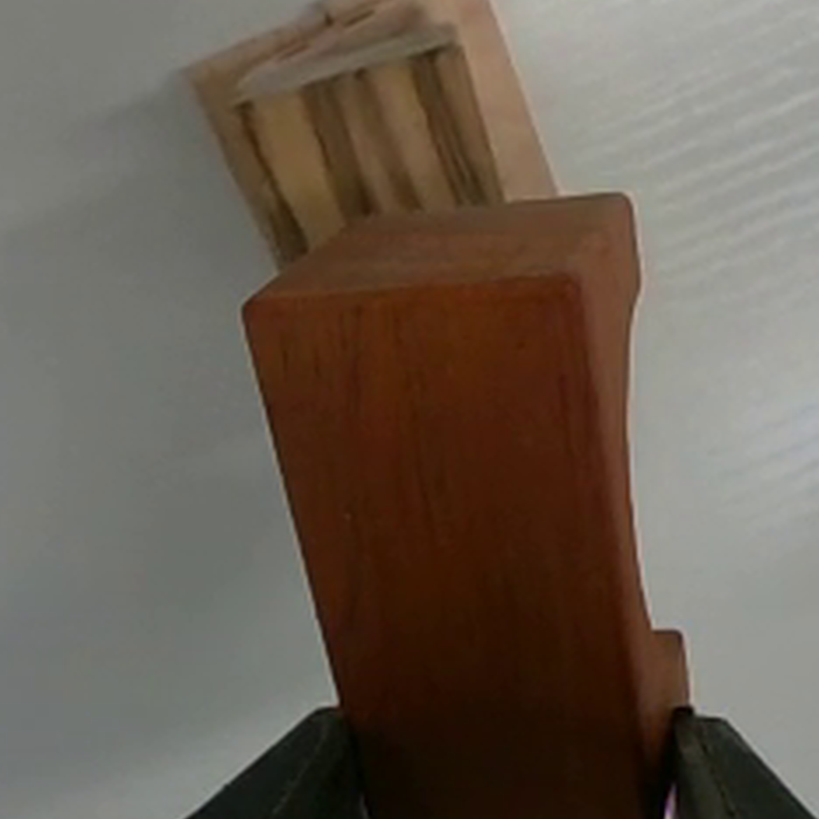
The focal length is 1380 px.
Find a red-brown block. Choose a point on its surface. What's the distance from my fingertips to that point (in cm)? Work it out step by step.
Where the fingertips would meet: pixel (517, 735), depth ≈ 14.9 cm
Red-brown block: pixel (446, 351), depth ≈ 11.3 cm
Ahead = object depth - fingertip depth = 11.3 - 14.9 = -3.6 cm
Right of the fingertips ≈ -0.4 cm
Down from the fingertips ≈ -3.6 cm
Straight-line distance = √(ahead² + right² + down²) = √((-3.6)² + (-0.4)² + (-3.6)²) = 5.1 cm
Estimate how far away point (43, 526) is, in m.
0.26
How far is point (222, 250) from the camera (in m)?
0.24
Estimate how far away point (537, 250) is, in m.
0.12
